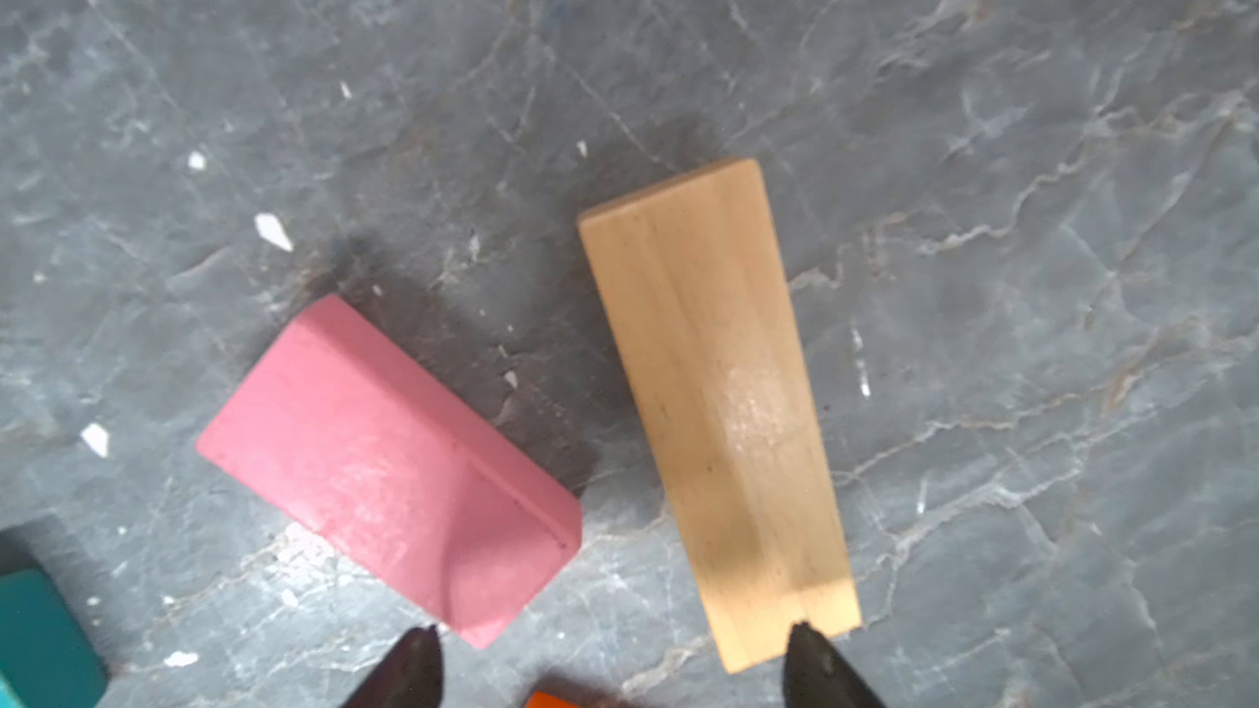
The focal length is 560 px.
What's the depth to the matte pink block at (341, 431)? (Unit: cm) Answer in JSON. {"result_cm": 9.3}
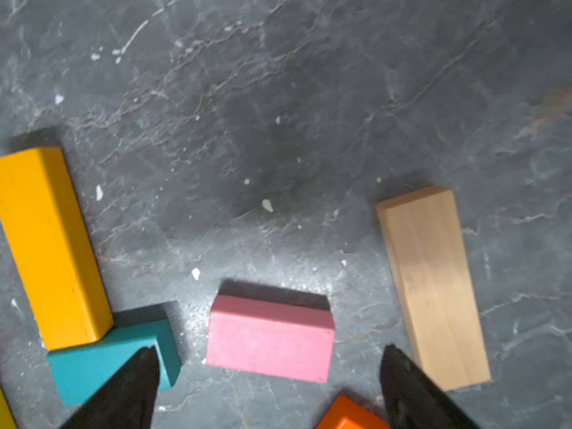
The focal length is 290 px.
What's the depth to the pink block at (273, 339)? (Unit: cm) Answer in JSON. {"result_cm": 13.9}
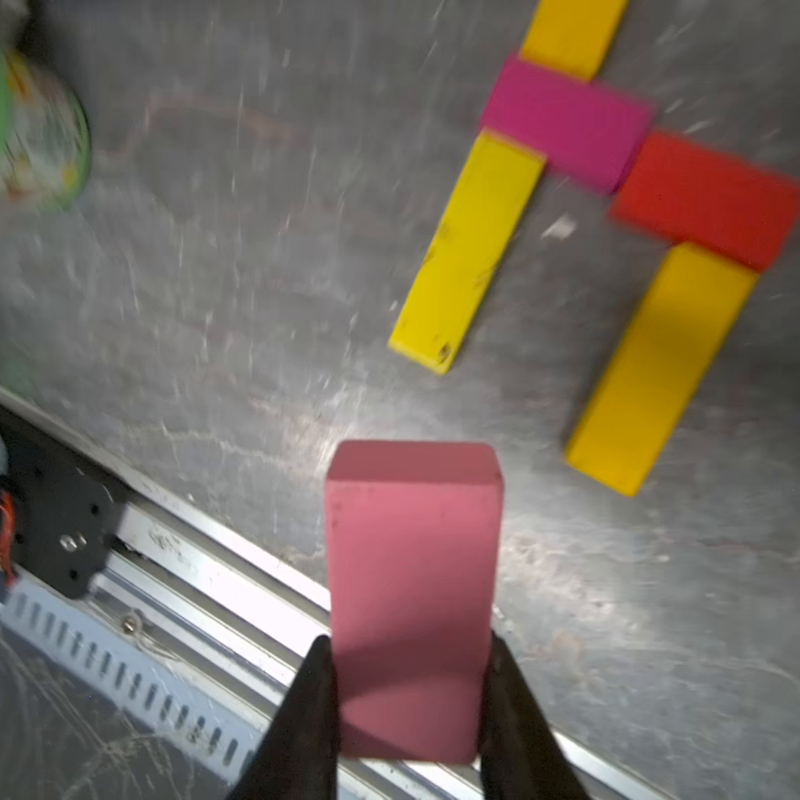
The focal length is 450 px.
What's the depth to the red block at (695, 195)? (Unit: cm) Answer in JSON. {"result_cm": 17.0}
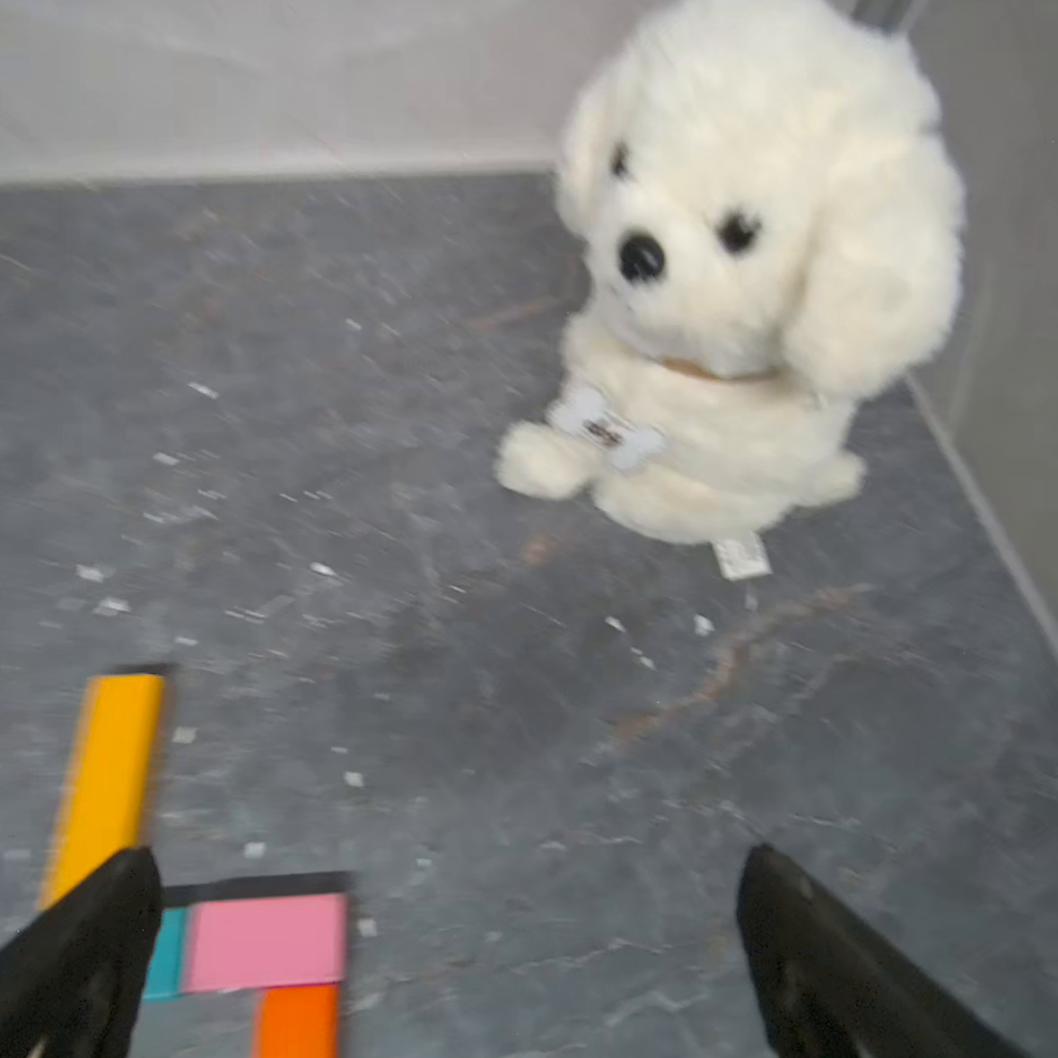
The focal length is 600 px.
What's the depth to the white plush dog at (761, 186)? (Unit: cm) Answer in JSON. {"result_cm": 21.2}
